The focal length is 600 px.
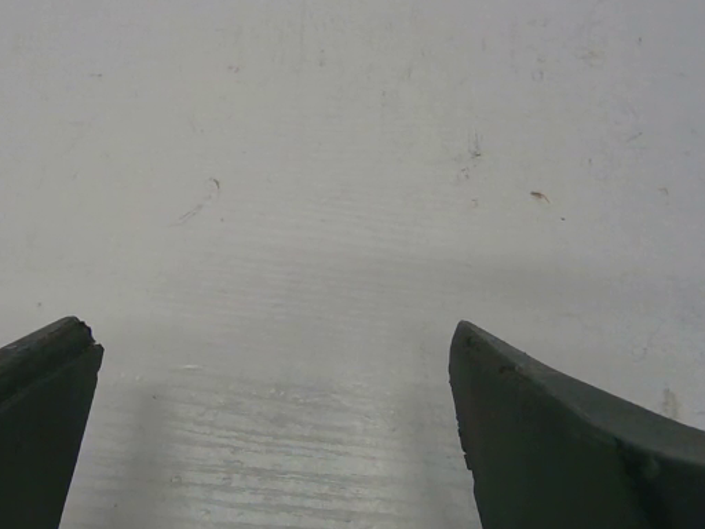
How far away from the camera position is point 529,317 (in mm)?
199

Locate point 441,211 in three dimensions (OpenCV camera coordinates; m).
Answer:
(0.030, -0.019, 0.214)

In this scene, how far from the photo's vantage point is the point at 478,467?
0.131 m

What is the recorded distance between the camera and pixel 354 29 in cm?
25.0

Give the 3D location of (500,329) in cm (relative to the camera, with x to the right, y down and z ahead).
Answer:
(4.7, 2.1, 19.6)

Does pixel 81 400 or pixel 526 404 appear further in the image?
pixel 81 400

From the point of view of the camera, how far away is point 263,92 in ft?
0.760

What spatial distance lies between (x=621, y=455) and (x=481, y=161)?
0.520 feet

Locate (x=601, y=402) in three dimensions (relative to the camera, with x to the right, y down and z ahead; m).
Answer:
(0.039, 0.022, 0.099)

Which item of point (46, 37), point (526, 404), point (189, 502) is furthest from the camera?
point (46, 37)

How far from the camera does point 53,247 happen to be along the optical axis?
0.641ft

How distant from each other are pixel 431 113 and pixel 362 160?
1.37 inches

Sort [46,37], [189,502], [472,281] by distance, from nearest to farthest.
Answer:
[189,502] → [472,281] → [46,37]

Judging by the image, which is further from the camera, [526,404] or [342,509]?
[342,509]

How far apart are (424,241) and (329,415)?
0.223 ft

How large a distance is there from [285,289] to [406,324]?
4.1cm

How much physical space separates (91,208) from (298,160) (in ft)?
0.251

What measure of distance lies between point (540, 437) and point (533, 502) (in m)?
0.012

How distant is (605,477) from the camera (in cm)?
8.3

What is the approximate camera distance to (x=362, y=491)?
0.171m

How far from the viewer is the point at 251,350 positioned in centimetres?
18.6

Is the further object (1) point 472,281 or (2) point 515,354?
(1) point 472,281

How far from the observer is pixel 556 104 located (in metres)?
0.239
